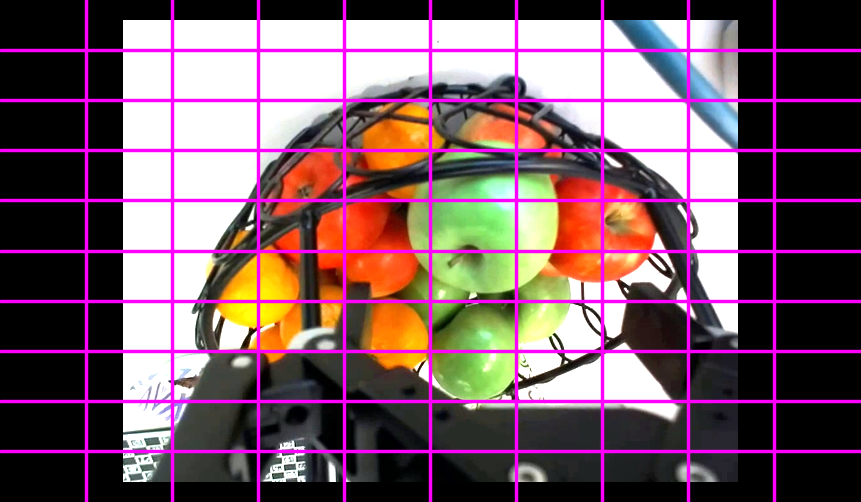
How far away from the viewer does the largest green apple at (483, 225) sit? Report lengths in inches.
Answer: 7.9 inches
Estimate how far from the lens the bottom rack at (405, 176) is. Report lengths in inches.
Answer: 7.4 inches
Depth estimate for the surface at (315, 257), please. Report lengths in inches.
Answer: 7.3 inches
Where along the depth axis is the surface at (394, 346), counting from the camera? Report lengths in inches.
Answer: 12.4 inches
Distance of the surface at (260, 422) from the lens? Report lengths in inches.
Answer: 4.2 inches
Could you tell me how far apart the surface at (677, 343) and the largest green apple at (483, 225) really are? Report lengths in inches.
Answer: 3.5 inches
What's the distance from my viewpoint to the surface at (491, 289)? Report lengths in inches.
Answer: 8.7 inches
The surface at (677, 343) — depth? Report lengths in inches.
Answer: 5.2 inches
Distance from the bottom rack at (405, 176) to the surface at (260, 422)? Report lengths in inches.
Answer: 4.4 inches
